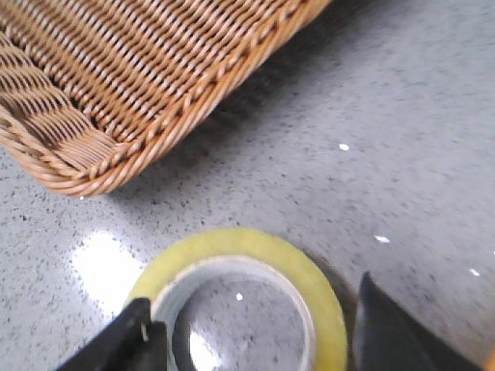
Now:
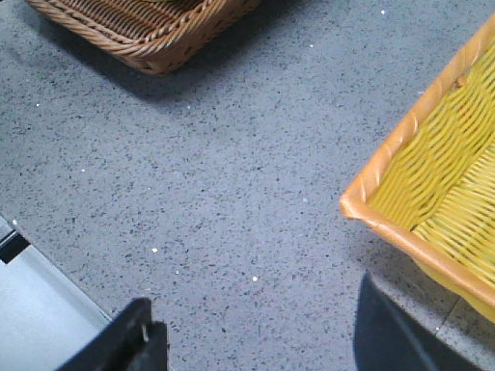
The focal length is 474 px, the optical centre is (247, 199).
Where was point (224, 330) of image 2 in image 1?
out of view
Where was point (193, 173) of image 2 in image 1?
hidden
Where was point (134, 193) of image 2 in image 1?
hidden
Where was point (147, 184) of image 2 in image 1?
hidden
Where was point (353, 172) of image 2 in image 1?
hidden
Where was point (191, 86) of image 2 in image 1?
[175, 177]
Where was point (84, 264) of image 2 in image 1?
out of view
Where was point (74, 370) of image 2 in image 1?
on the gripper
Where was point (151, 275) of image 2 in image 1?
out of view
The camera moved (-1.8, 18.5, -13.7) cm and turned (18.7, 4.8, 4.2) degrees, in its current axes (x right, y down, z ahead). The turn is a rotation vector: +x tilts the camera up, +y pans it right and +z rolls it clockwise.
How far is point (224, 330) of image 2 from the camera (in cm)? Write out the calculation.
Same point in image 1: out of view, so can't triangulate
Depth by eye ≈ 29.8 cm
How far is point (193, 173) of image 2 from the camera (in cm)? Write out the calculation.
Same point in image 1: hidden, so can't triangulate
Depth by eye ≈ 36.5 cm
